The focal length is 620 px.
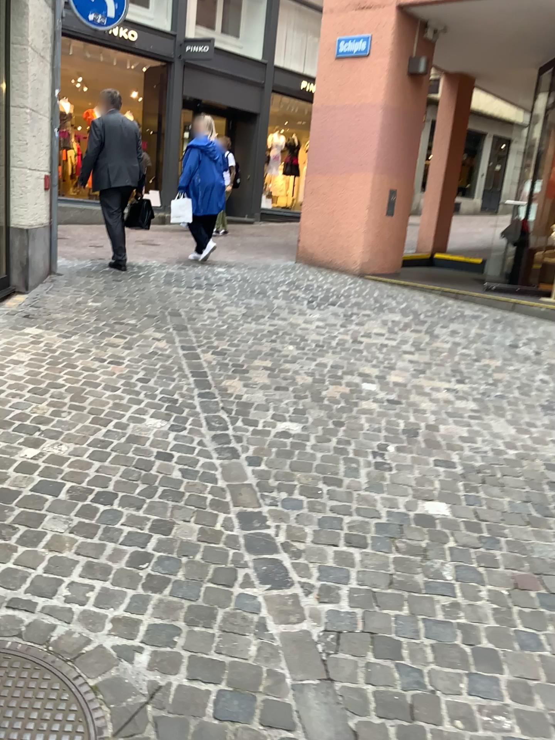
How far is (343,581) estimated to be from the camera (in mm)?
2123

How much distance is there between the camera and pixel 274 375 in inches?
154

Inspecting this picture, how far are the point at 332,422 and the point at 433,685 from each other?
1.70 m

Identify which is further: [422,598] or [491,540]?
[491,540]

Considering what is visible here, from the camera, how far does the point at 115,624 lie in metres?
1.81

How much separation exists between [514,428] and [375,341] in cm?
159

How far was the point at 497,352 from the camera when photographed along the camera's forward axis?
4.81 meters

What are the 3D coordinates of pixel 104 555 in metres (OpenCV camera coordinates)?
(-0.58, 0.65, 2.09)

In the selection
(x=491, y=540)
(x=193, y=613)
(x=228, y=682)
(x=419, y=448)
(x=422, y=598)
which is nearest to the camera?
(x=228, y=682)

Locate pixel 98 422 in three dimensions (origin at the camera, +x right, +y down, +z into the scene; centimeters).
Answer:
(-86, 29, 300)

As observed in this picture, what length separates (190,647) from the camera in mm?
1766

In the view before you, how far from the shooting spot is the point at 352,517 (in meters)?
2.49

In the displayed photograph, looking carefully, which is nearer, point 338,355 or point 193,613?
point 193,613

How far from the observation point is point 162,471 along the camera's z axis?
2660 millimetres

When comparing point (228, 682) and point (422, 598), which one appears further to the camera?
point (422, 598)

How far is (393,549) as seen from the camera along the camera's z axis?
2.31 metres

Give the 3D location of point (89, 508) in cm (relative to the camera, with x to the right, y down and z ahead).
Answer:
(-70, 55, 232)

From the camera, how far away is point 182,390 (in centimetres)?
354

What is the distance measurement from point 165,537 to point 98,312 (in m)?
2.97

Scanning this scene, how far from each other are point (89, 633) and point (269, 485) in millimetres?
1056

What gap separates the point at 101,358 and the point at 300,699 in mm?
2629

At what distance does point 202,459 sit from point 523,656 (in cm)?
151

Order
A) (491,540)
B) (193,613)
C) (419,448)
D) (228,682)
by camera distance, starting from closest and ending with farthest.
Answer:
(228,682) < (193,613) < (491,540) < (419,448)
